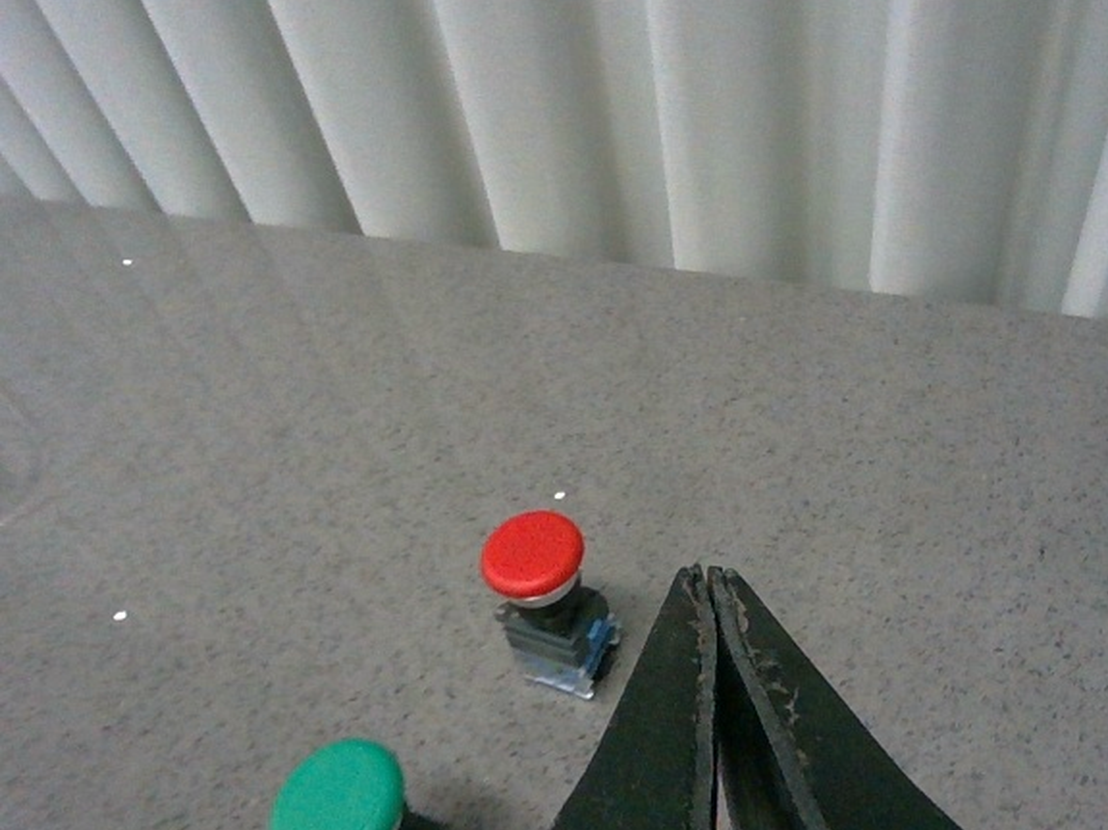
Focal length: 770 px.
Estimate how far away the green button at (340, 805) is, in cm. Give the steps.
True size ≈ 3.7 cm
Endpoints: (274, 805), (403, 805)
Apparent size = 403 - 274 = 129 px
Distance = focal length · true size / apparent size = 770 · 3.7 / 129 = 22.1 cm
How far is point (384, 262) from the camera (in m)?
0.65
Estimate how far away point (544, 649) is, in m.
0.30
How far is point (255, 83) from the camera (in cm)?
64.2
